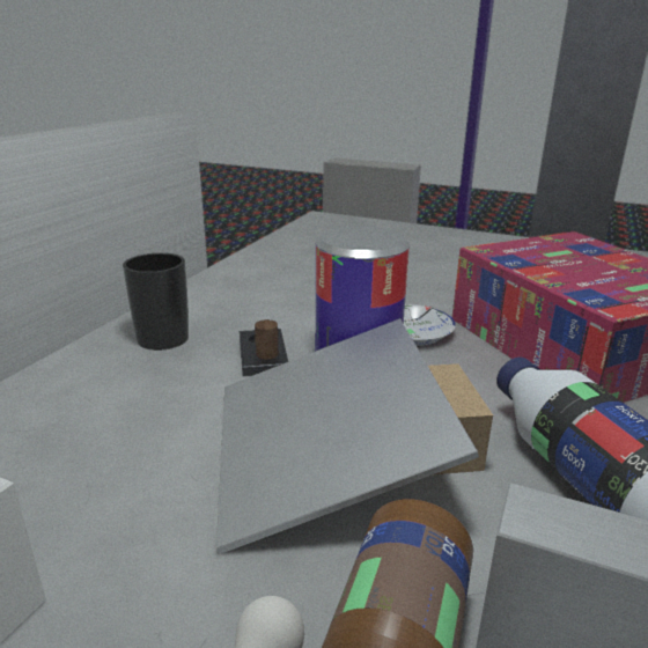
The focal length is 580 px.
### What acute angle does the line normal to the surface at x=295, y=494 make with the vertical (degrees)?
21

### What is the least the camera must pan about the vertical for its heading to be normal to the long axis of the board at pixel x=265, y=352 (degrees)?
80

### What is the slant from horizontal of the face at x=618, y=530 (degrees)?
0

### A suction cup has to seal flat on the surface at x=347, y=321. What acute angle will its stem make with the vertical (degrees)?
90

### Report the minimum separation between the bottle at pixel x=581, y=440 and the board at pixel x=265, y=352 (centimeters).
16

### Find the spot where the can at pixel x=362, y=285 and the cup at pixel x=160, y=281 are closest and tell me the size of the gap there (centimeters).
12

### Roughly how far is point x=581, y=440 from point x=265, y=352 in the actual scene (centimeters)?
25

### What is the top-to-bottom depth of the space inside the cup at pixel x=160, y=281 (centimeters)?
7

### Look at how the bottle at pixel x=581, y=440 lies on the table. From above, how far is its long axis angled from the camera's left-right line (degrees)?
72

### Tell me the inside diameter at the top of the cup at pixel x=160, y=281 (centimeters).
5

